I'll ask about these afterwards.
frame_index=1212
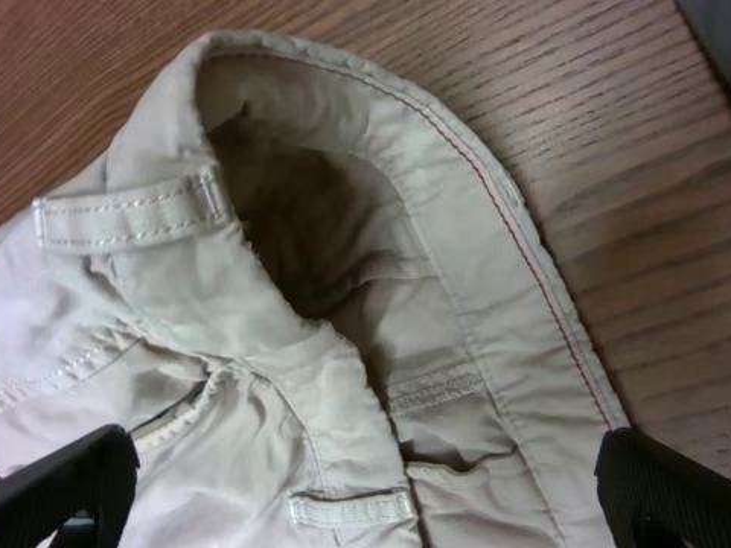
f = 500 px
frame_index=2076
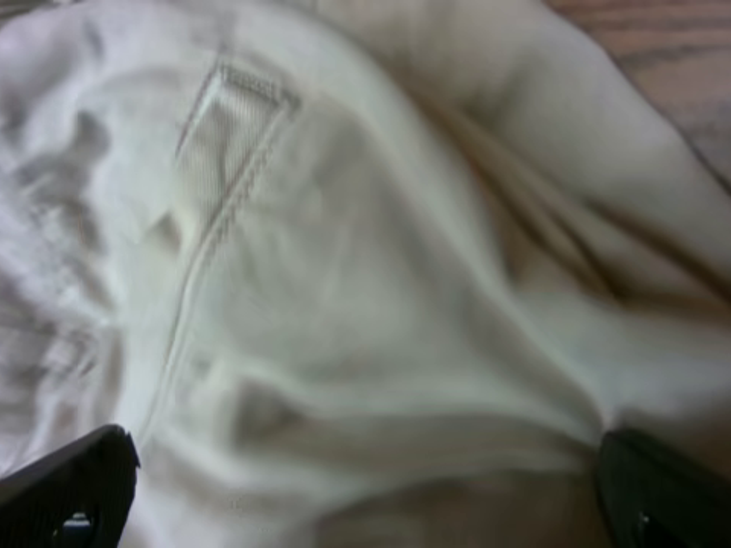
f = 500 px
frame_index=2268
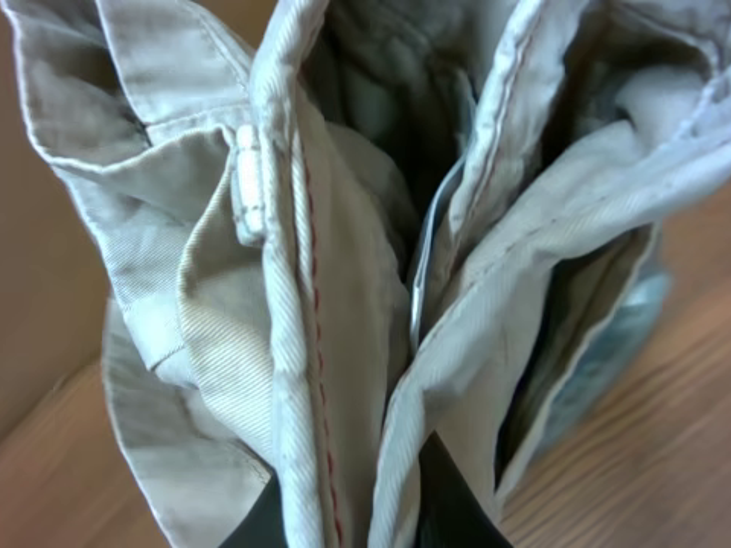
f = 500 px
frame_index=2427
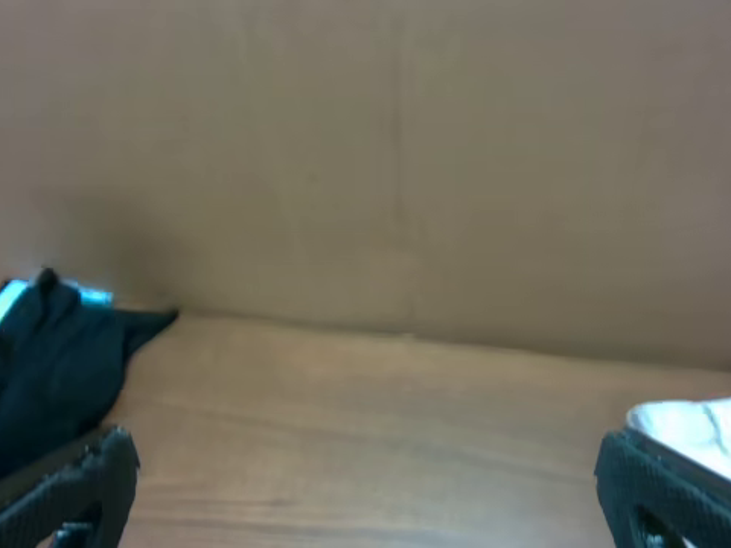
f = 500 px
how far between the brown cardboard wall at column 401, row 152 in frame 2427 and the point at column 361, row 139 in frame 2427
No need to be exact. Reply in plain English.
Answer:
~4 centimetres
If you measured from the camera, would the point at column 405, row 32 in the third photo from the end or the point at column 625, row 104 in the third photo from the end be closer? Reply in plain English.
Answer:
The point at column 625, row 104 in the third photo from the end is nearer the lens.
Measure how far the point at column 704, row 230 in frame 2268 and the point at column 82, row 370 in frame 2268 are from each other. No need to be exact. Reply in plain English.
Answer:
Just about 66 centimetres.
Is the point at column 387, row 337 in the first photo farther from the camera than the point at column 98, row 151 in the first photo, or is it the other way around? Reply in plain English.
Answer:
The point at column 98, row 151 in the first photo is more distant.
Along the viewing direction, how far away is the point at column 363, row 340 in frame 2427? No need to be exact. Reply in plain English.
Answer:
The point at column 363, row 340 in frame 2427 sits about 72 centimetres away.
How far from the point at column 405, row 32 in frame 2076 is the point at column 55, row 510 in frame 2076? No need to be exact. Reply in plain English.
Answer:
15 centimetres
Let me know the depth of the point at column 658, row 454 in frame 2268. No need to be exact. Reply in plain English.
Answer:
I'd say 41 centimetres.
